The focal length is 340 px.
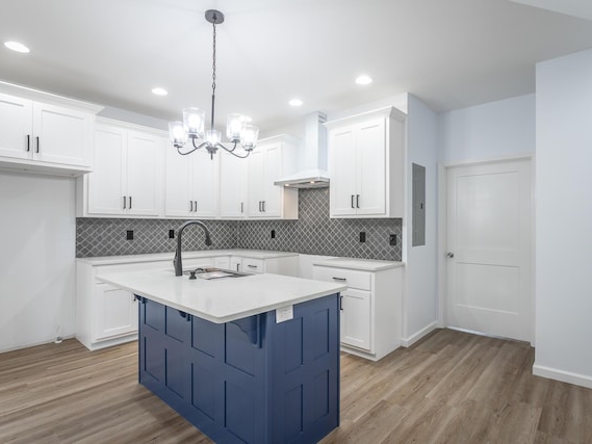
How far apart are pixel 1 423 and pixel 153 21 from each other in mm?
2907

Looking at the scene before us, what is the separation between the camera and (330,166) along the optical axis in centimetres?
388

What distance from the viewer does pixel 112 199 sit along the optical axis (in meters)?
3.85

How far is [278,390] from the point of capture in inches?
70.4

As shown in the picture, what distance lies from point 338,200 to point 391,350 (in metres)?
1.70

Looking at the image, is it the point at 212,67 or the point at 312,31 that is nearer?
the point at 312,31

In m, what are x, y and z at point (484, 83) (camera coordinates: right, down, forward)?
(1.88, -1.38, 3.30)

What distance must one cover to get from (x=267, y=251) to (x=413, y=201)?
2.33 m

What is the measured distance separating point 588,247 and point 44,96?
492 cm

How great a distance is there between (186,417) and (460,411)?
6.25 feet

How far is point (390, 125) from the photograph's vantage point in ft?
11.2

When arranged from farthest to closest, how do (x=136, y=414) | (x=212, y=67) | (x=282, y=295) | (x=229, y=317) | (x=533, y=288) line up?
(x=533, y=288), (x=212, y=67), (x=136, y=414), (x=282, y=295), (x=229, y=317)

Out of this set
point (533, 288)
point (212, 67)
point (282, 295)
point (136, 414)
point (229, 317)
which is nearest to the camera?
point (229, 317)

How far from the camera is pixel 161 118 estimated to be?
4556mm

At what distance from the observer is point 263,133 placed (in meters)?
5.29

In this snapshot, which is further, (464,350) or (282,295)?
(464,350)

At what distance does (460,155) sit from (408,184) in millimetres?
955

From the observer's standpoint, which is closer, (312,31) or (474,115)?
(312,31)

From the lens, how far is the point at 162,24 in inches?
94.3

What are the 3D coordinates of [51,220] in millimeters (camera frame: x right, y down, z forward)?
(-2688, -12, 3742)

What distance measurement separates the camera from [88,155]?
11.4ft

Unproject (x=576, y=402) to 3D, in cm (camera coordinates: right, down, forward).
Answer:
(207, 133, 244)

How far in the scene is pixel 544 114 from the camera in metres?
2.85
